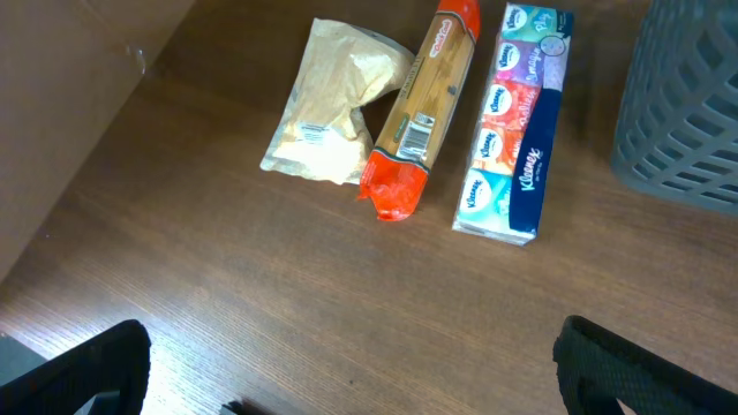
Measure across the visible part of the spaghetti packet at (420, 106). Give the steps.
Physical span ≈ 6.7 cm
Edges: (397, 97), (451, 119)
Span in the image = √((451 - 397)² + (119 - 97)²) = 58 px
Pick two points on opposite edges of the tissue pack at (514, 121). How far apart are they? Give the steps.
Physical span ≈ 7.3 cm
Edges: (480, 114), (554, 131)
Span in the image = √((554 - 480)² + (131 - 114)²) = 76 px
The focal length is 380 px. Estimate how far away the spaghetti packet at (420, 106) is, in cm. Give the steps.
Distance = focal length × physical span / span in the image = 380 × 6.7 / 58 = 43.9 cm
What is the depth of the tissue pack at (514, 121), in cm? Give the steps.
Distance = focal length × physical span / span in the image = 380 × 7.3 / 76 = 36.5 cm
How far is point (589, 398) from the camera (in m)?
0.08
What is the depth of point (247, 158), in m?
0.47
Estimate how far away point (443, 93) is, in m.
0.42
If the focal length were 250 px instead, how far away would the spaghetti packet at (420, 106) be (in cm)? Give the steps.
Distance = focal length × physical span / span in the image = 250 × 6.7 / 58 = 28.9 cm
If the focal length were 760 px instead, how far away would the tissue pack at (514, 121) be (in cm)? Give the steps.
Distance = focal length × physical span / span in the image = 760 × 7.3 / 76 = 73.0 cm
